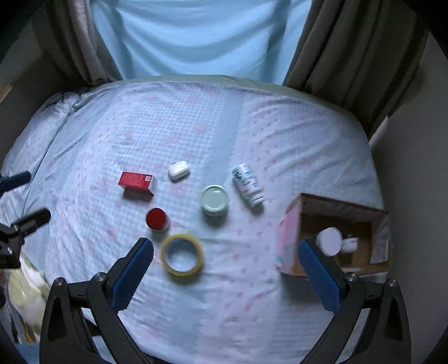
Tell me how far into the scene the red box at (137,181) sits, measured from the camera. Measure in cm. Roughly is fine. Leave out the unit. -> 41
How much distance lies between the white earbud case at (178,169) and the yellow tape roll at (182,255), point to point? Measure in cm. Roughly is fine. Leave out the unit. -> 22
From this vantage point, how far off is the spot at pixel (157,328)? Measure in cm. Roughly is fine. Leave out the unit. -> 29
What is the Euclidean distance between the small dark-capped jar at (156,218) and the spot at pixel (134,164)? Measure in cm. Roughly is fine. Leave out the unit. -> 21
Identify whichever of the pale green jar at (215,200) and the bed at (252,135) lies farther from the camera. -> bed
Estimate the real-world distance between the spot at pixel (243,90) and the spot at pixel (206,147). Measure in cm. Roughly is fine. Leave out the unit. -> 32
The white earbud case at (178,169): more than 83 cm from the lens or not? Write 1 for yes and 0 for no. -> 0
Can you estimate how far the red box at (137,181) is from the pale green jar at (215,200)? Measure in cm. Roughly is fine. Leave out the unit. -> 21
